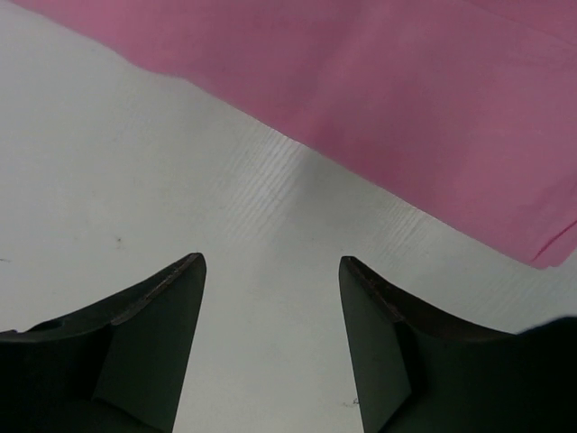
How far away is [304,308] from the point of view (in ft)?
1.051

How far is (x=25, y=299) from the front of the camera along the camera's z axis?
36.3 centimetres

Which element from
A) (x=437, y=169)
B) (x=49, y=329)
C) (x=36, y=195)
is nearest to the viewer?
(x=49, y=329)

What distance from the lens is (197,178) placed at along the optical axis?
30.4 cm

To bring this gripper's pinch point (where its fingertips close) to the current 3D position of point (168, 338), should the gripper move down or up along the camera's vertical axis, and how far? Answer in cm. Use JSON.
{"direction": "down", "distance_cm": 1.8}

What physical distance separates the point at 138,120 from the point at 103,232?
0.111m

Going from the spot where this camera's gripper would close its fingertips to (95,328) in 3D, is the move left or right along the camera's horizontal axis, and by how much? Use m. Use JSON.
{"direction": "left", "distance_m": 0.034}

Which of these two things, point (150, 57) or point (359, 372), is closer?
point (359, 372)

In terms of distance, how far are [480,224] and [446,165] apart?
54mm

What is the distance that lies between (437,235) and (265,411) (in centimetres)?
24.1

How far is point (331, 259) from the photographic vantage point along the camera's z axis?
12.02 inches

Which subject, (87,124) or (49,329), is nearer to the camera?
(49,329)

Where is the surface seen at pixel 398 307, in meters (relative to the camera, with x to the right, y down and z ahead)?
(0.029, 0.022, 0.090)

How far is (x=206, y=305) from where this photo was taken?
0.334 metres

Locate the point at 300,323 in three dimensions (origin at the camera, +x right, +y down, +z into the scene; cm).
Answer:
(1.5, 9.3, 32.5)

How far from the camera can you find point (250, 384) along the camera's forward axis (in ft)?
1.145

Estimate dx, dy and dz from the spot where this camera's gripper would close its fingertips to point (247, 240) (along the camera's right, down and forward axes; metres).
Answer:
(-0.027, -0.001, 0.162)

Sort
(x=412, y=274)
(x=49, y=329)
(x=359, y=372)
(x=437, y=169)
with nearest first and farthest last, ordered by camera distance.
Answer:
(x=49, y=329)
(x=359, y=372)
(x=437, y=169)
(x=412, y=274)

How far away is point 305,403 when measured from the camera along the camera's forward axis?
13.62 inches

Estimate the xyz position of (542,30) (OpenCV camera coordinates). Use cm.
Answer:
(17.6, -13.1, 23.8)

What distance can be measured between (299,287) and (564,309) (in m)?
0.220

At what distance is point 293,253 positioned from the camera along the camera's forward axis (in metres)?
0.309

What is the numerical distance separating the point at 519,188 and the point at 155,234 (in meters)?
0.304

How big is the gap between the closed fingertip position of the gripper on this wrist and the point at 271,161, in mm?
157

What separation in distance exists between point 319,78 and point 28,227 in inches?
12.18

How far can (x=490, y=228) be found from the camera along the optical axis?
0.273m
